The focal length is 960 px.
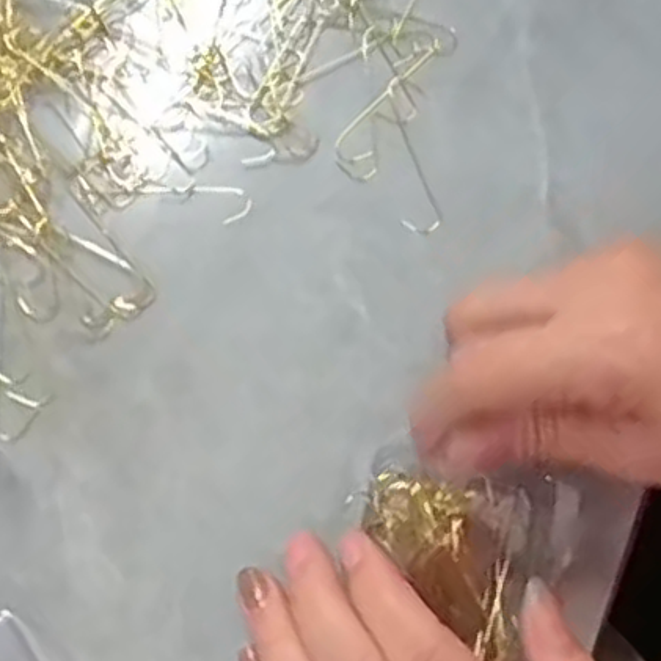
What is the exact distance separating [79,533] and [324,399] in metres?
0.091

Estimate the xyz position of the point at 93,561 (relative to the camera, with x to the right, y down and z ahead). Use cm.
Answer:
(-7.7, 7.5, 31.9)

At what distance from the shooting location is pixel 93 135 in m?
0.358

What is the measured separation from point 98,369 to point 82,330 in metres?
0.015

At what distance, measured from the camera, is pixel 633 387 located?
250 mm

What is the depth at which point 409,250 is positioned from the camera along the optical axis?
34.2 centimetres

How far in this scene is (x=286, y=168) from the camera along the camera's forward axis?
1.160 feet

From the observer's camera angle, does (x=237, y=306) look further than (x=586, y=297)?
Yes

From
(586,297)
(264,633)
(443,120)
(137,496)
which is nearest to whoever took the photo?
(586,297)

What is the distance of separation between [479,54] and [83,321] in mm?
178

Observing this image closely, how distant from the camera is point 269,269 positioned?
13.57 inches

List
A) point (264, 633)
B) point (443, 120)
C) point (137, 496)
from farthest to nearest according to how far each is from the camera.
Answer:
point (443, 120) > point (137, 496) > point (264, 633)

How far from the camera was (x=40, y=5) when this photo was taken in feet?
1.228

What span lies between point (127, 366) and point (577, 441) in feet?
0.509

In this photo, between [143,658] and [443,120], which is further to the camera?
[443,120]

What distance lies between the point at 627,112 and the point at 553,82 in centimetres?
3.0

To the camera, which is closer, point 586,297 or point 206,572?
point 586,297

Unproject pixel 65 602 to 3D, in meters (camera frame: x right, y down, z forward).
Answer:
(-0.085, 0.087, 0.316)

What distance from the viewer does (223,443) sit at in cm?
32.7

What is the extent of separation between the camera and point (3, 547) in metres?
0.322

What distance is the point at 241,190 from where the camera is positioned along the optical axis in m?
0.352

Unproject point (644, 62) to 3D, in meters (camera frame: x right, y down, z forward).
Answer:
(0.120, -0.103, 0.363)

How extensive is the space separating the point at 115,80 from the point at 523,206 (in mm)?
160
